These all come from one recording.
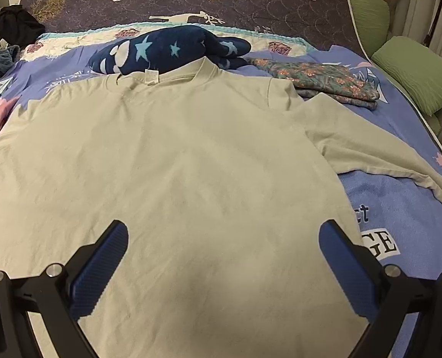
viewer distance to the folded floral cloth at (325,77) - 364 mm
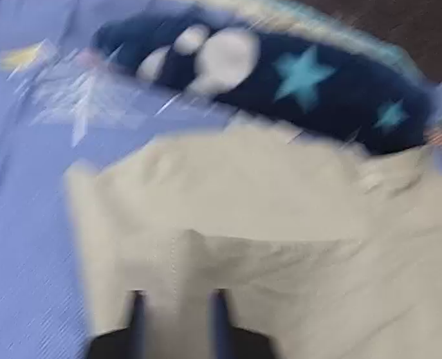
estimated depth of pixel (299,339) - 195 mm
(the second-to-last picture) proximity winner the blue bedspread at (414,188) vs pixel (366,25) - The blue bedspread at (414,188)
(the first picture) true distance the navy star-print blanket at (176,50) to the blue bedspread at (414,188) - 419 mm
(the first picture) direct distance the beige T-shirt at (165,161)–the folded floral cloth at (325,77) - 324 mm
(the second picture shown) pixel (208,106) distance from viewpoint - 398 mm
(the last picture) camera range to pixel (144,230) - 211 mm
